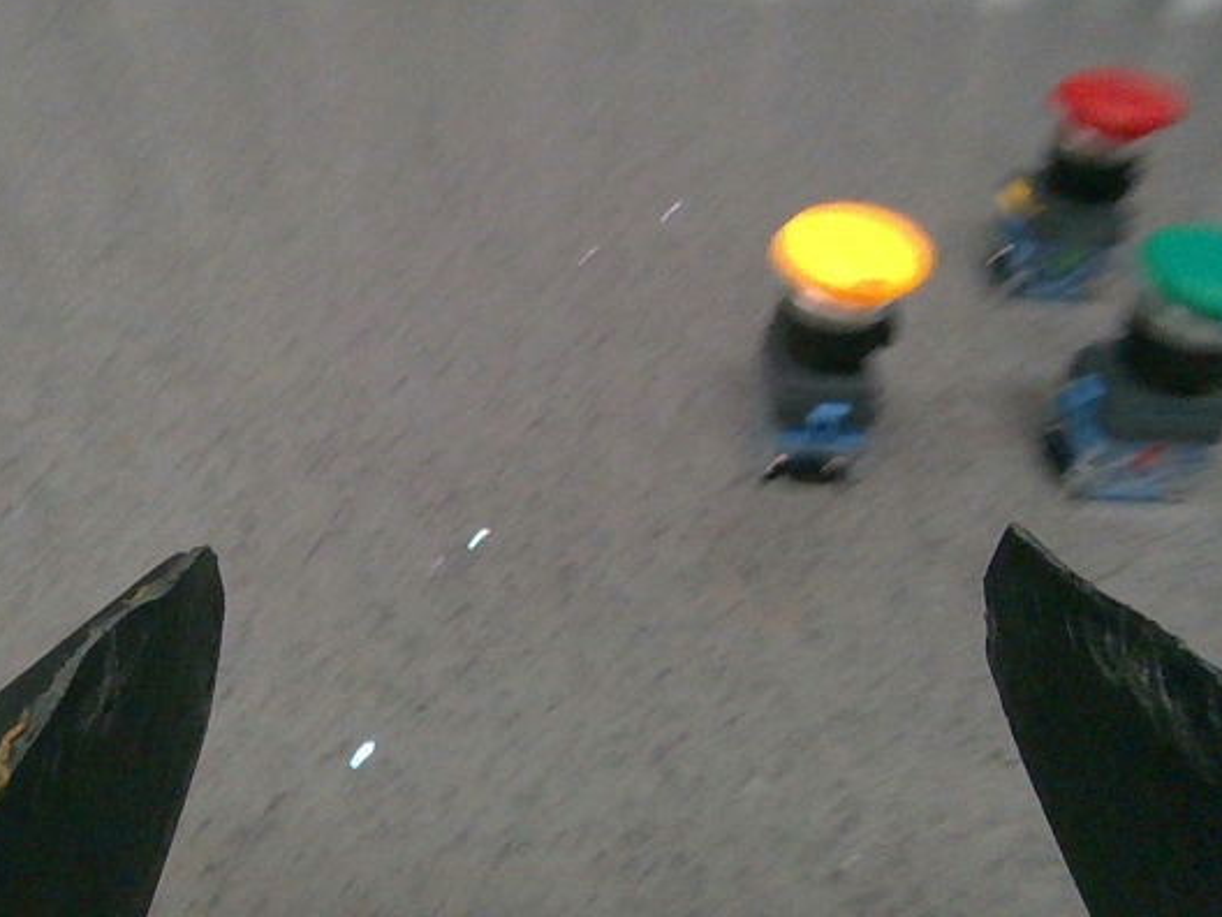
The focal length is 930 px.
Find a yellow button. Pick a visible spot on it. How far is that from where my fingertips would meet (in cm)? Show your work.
Where the fingertips would meet: pixel (584, 569), depth ≈ 10.2 cm
Yellow button: pixel (862, 255), depth ≈ 24.5 cm
Forward = object depth - fingertip depth = 24.5 - 10.2 = 14.3 cm
Right of the fingertips ≈ 8.6 cm
Down from the fingertips ≈ -5.3 cm
Distance = sqrt(forward^2 + right^2 + down^2) = sqrt(14.3^2 + 8.6^2 + (-5.3)^2) = 17.5 cm
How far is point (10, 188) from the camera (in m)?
0.454
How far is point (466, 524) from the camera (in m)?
0.278
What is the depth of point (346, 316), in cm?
36.4
